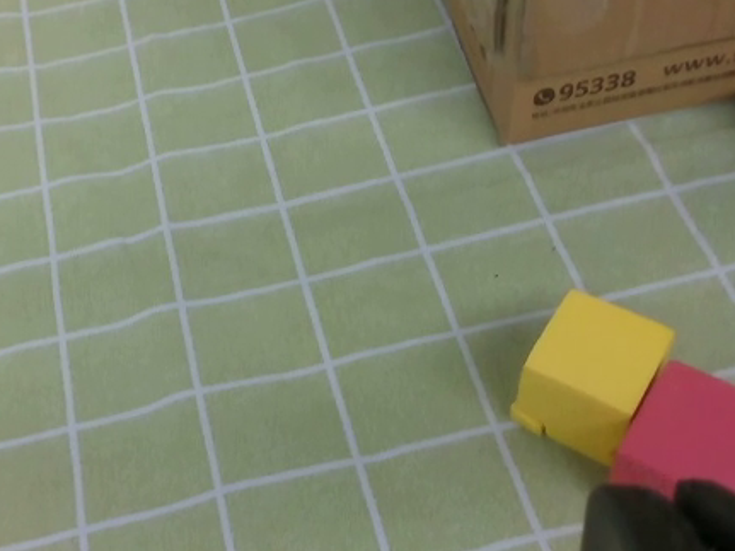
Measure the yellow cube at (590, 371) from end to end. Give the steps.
Physical size ≈ 4.9 cm
Endpoints: (556, 440), (622, 309)
Size in pixels = √((622 - 556)² + (440 - 309)²) = 147 px
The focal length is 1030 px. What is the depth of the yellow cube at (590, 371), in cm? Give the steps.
Depth = focal length · physical size / size in pixels = 1030 · 4.9 / 147 = 34.3 cm
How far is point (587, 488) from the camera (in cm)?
33.7
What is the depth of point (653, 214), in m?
0.401
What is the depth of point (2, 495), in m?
0.363
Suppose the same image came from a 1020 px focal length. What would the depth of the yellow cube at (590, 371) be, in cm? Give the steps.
Depth = focal length · physical size / size in pixels = 1020 · 4.9 / 147 = 34.0 cm
